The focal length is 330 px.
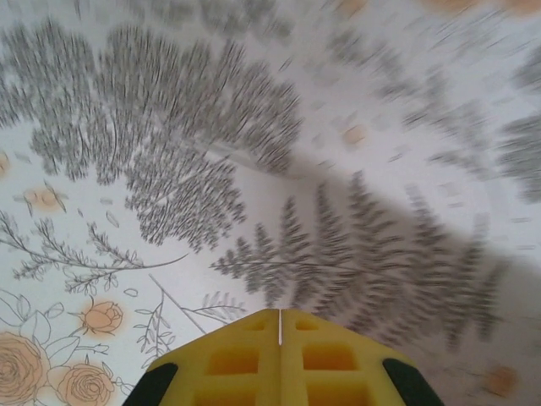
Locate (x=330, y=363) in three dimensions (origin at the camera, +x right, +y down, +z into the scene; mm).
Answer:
(13, 36, 73)

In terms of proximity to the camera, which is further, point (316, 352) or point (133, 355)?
point (133, 355)

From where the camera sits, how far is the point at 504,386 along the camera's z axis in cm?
18.4

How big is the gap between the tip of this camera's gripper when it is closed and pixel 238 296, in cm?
8.3

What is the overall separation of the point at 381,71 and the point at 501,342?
0.533 ft

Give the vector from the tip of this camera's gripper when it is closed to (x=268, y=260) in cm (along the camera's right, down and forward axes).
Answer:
(-0.4, -0.4, 7.9)

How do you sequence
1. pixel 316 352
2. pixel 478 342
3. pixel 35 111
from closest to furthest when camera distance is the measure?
pixel 316 352 → pixel 35 111 → pixel 478 342

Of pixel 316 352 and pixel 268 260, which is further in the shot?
pixel 268 260

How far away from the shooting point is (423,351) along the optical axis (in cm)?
18.0

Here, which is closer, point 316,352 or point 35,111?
point 316,352

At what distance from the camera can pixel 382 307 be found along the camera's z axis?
0.581 feet

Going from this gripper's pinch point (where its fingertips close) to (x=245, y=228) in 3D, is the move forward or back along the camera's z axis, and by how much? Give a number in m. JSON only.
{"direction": "forward", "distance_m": 0.077}

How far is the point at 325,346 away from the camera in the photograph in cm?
7.1

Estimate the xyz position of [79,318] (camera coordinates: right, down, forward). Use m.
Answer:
(-0.101, 0.060, 0.170)

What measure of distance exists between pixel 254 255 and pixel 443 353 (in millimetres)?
118

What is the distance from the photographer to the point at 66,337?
0.170 meters

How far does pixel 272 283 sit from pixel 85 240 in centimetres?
9.9

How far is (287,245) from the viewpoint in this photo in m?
0.172

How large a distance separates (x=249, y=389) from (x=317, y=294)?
12.1cm

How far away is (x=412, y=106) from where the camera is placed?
0.557ft

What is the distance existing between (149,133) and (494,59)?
182mm

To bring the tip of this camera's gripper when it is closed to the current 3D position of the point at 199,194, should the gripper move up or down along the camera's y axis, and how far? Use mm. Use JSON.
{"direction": "up", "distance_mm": 39}

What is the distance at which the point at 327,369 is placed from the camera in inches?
2.90

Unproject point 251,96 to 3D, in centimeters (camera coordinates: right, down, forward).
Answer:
(-1.1, -5.4, 16.6)

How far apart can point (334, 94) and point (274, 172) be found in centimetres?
5.0

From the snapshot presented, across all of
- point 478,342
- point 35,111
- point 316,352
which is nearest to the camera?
point 316,352

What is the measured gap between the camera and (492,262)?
17.8 centimetres
